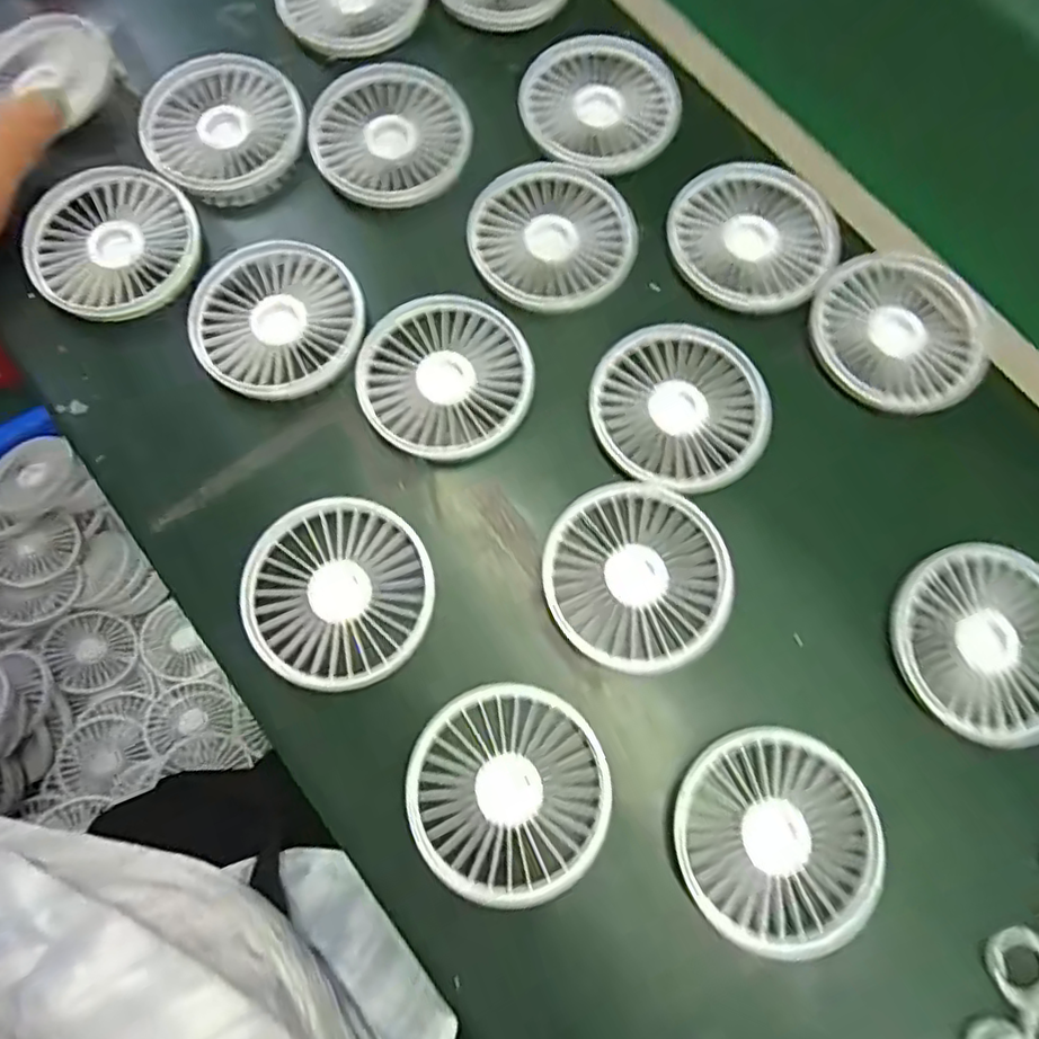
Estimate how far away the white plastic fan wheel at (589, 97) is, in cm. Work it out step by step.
Edge pixels: (517, 104), (681, 104)
Real span ≈ 9.7 cm
Span in pixels = 681 - 517 = 164 px
Focal length ≈ 690 px
Distance = focal length * real span / span in pixels = 690 * 9.7 / 164 = 40.8 cm
